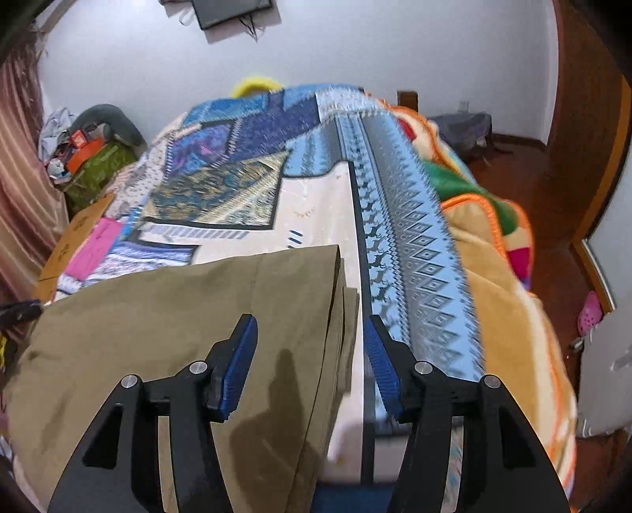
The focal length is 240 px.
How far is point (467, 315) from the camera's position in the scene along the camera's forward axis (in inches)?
5.86

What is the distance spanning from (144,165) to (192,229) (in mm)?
478

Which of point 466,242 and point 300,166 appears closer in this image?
point 466,242

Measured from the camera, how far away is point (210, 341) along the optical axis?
15.6 cm

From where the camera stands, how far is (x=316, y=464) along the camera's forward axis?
0.11m

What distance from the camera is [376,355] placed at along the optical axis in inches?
3.74

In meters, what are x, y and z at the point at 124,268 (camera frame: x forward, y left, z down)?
(0.210, 0.200, 0.008)

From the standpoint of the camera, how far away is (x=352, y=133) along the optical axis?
299 mm

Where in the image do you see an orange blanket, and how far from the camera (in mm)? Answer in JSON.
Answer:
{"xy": [505, 276], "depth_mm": 161}

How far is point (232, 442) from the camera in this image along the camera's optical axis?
0.11 metres

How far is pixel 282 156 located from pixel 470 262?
0.28 m

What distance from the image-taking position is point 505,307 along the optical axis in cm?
14.2

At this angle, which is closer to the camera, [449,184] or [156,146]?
[449,184]

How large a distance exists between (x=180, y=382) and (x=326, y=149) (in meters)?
0.32

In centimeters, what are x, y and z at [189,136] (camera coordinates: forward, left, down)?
(49.6, 29.8, -31.0)

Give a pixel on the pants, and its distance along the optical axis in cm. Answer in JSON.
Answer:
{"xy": [177, 323], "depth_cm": 16.3}

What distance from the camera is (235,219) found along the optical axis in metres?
0.26

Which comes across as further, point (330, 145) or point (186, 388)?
point (330, 145)

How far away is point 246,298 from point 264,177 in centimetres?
17.9
